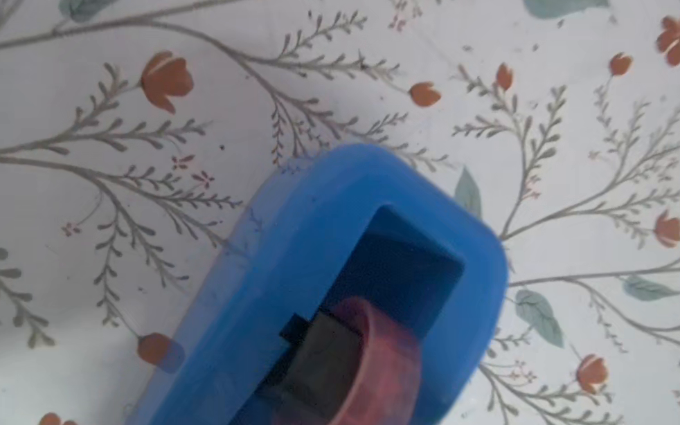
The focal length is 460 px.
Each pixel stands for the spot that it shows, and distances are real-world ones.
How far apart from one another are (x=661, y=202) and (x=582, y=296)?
3.8 centimetres

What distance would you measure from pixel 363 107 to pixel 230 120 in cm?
3.8

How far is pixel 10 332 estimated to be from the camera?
113 millimetres

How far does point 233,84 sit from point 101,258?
5.8cm

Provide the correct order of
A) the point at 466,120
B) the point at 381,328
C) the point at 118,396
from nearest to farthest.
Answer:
the point at 381,328 → the point at 118,396 → the point at 466,120

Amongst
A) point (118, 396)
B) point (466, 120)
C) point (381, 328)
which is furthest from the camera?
point (466, 120)

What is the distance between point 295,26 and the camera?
13.2 cm

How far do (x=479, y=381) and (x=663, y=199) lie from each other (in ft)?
0.263

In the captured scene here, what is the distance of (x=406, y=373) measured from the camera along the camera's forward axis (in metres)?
0.093

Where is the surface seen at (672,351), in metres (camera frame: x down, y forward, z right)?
(0.043, 0.166, 0.104)

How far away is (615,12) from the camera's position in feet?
0.520

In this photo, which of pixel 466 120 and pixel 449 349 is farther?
pixel 466 120

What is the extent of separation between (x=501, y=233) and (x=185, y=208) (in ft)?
0.311

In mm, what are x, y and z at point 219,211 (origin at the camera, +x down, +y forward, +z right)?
(0, 127, -35)

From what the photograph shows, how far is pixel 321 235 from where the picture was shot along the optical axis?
0.095 meters

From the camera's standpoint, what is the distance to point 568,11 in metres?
0.154

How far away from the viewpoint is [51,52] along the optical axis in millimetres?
115

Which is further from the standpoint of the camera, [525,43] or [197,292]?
[525,43]

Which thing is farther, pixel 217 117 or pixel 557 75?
pixel 557 75

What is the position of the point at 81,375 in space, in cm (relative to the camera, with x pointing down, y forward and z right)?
(4.2, 11.7, -7.2)

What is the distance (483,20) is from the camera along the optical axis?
0.483 ft

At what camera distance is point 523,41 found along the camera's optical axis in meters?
0.151
